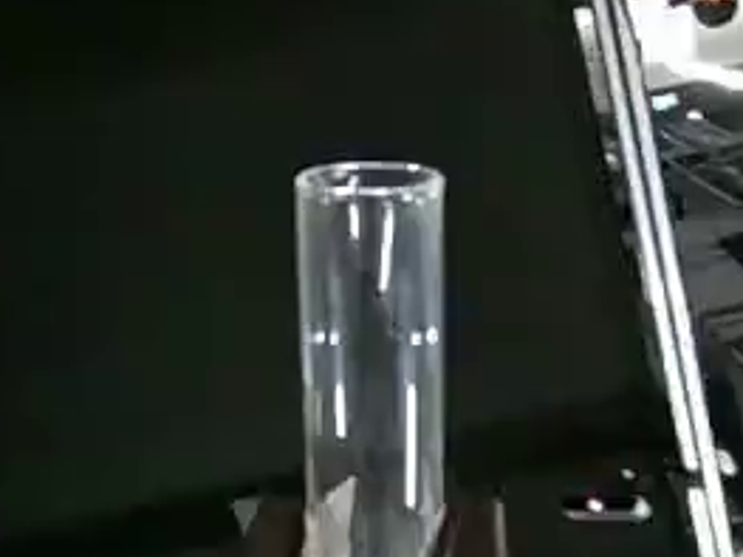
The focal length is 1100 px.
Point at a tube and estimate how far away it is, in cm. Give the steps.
Pixel: (371, 216)
Endpoints: (309, 514), (439, 514)
Apparent size = 439 - 309 = 130 px
True size ~ 1.7 cm
Depth = focal length * true size / apparent size = 1100 * 1.7 / 130 = 14.4 cm
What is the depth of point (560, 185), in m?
1.406
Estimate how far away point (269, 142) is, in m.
1.401
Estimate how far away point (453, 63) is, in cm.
138.6
